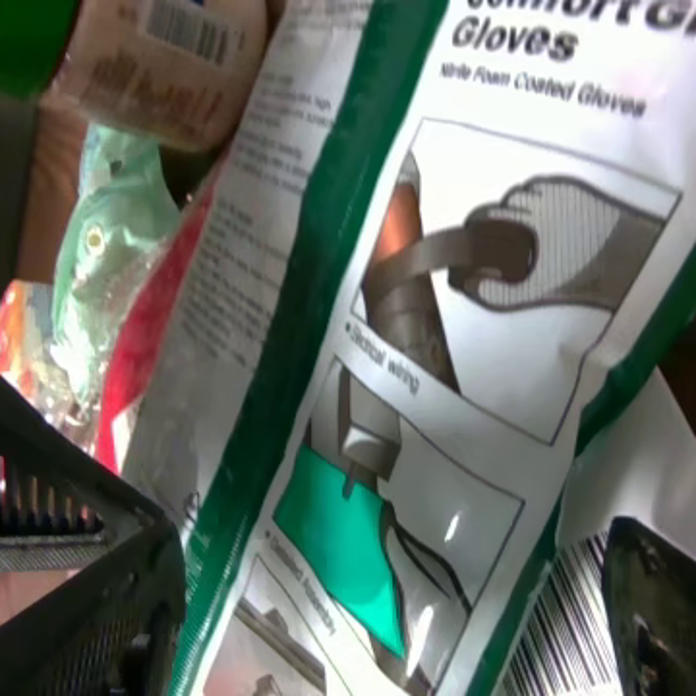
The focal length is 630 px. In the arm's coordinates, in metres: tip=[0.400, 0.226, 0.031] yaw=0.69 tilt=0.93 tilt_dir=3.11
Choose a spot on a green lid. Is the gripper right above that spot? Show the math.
Green lid: pixel (4, 37)
Spot straight below the gripper: (445, 561)
Offset right in the image ≈ -0.112 m
Offset up in the image ≈ 0.126 m
Image right, in the arm's axes = (cos(yaw), sin(yaw)) = (cos(0.69), sin(0.69)) = (0.771, 0.637)
Image up, in the arm's axes = (-sin(yaw), cos(yaw)) = (-0.637, 0.771)
Move = offset right × image right + offset up × image up = -0.112 × (0.771, 0.637) + 0.126 × (-0.637, 0.771) = (-0.167, 0.026) m
Target = tip + move = (0.400, 0.226) + (-0.167, 0.026) = (0.233, 0.252) m
Distance to move = √((-0.167)² + 0.026²) = 0.169 m
Lined up (within 0.02 m)? 0.169 ≥ 0.02, so no
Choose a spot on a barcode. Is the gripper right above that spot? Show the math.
Barcode: pixel (192, 39)
Spot straight below the gripper: (445, 561)
Offset right in the image ≈ -0.098 m
Offset up in the image ≈ 0.141 m
Image right, in the arm's axes = (cos(yaw), sin(yaw)) = (cos(0.69), sin(0.69)) = (0.771, 0.637)
Image up, in the arm's axes = (-sin(yaw), cos(yaw)) = (-0.637, 0.771)
Move = offset right × image right + offset up × image up = -0.098 × (0.771, 0.637) + 0.141 × (-0.637, 0.771) = (-0.165, 0.046) m
Target = tip + move = (0.400, 0.226) + (-0.165, 0.046) = (0.235, 0.272) m
Distance to move = √((-0.165)² + 0.046²) = 0.171 m
Lined up (within 0.02 m)? 0.171 ≥ 0.02, so no
